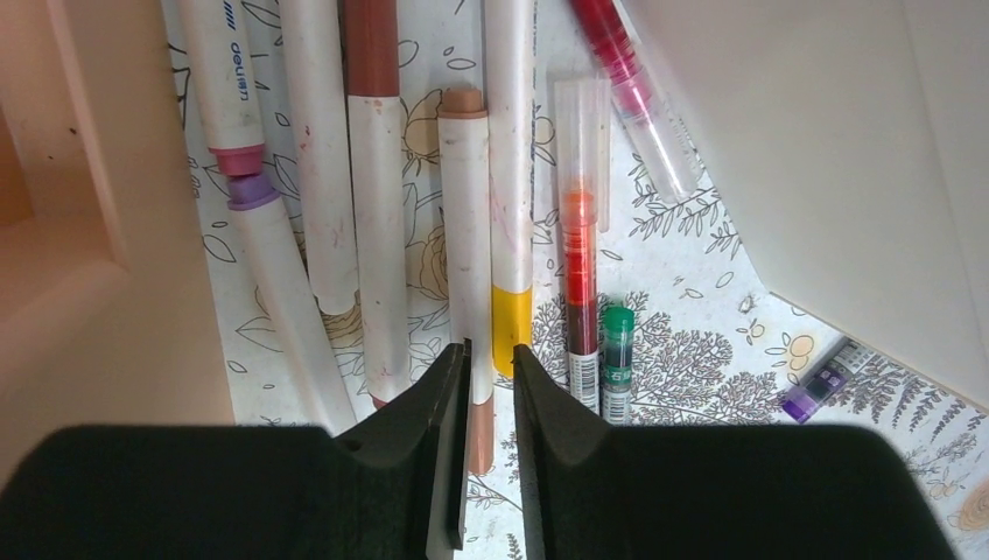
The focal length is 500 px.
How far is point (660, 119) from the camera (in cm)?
14.3
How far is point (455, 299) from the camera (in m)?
0.148
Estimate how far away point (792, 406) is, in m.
0.204
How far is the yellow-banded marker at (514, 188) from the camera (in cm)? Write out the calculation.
Physical size ≈ 1.1 cm
Opposite edges: (490, 188), (530, 188)
Apparent size = 530 − 490 = 40 px
Distance = focal length × physical size / apparent size = 500 × 1.1 / 40 = 13.8 cm
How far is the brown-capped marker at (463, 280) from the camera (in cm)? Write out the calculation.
Physical size ≈ 1.2 cm
Opposite edges: (448, 281), (490, 280)
Apparent size = √((490 − 448)² + (281 − 280)²) = 42 px
Distance = focal length × physical size / apparent size = 500 × 1.2 / 42 = 14.3 cm
